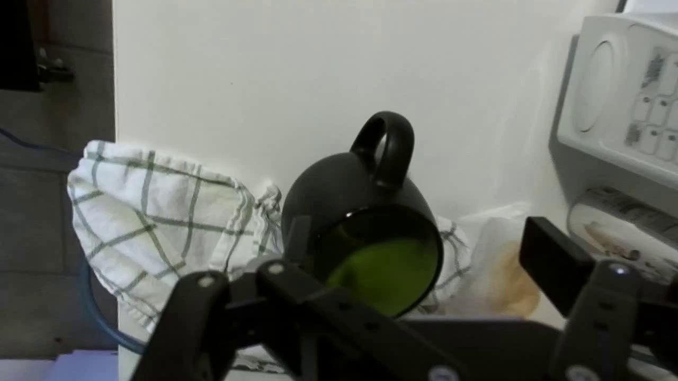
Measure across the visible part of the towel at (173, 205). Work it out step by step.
Physical span ≈ 12.1 cm
Endpoints: (86, 257), (224, 175)
Apparent span = sqrt((224 - 86)^2 + (257 - 175)^2) = 161 px
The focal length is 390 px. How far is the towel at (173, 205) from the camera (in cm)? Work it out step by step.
Depth = focal length * physical span / apparent span = 390 * 12.1 / 161 = 29.3 cm
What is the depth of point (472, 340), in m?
0.089
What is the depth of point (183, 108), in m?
0.282
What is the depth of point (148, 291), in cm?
33.3
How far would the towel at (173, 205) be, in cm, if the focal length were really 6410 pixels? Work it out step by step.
Depth = focal length * physical span / apparent span = 6410 * 12.1 / 161 = 481.7 cm
